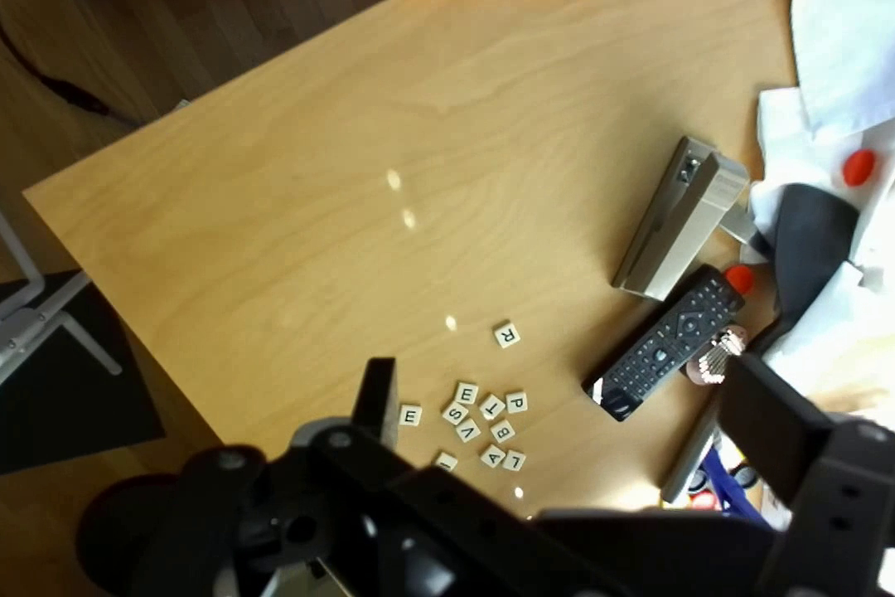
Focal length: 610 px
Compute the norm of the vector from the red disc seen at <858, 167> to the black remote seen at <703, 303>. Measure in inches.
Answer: Roughly 8 inches
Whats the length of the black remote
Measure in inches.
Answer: Roughly 6 inches
